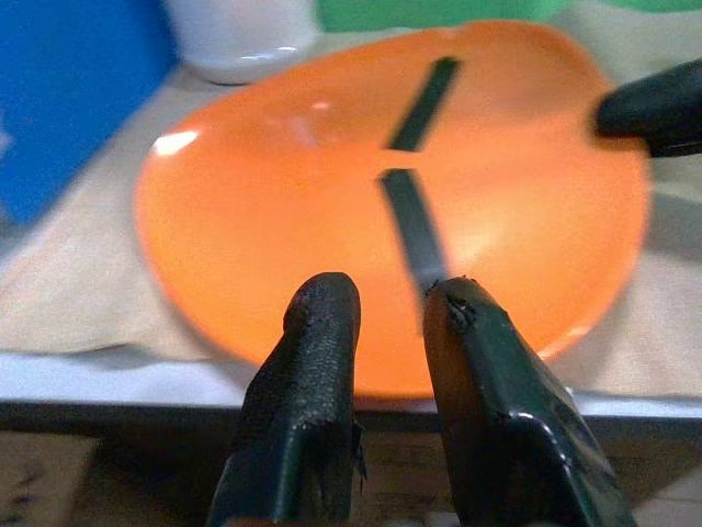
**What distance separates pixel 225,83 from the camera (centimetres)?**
About 34.3 cm

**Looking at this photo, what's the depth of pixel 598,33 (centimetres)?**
About 34.0 cm

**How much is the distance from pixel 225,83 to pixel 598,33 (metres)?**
About 0.287 m

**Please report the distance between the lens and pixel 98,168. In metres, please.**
About 0.277 m

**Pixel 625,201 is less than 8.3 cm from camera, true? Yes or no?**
No

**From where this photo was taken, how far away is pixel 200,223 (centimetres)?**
About 21.1 cm

